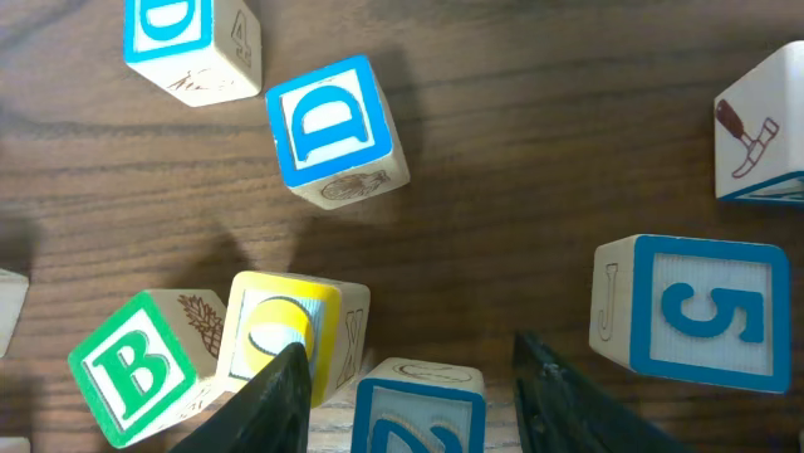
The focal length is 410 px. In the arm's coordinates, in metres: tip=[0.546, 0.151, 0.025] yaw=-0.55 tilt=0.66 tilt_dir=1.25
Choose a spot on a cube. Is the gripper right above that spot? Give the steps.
Cube: pixel (691, 325)
Spot straight below the gripper: (397, 374)
Error right in the picture ~ 0.061 m
Error up in the picture ~ 0.013 m
Picture right, in the arm's axes = (cos(yaw), sin(yaw)) = (cos(-0.55), sin(-0.55)) = (0.853, -0.523)
Picture up, in the arm's axes = (-sin(yaw), cos(yaw)) = (0.523, 0.853)
Move = error right * picture right + error up * picture up = 0.061 * (0.853, -0.523) + 0.013 * (0.523, 0.853) = (0.059, -0.021) m
New position = tip + move = (0.546, 0.151) + (0.059, -0.021) = (0.605, 0.130) m
Distance to move = sqrt(0.059**2 + (-0.021)**2) = 0.063 m
Lined up (within 0.02 m)? 0.063 >= 0.02, so no
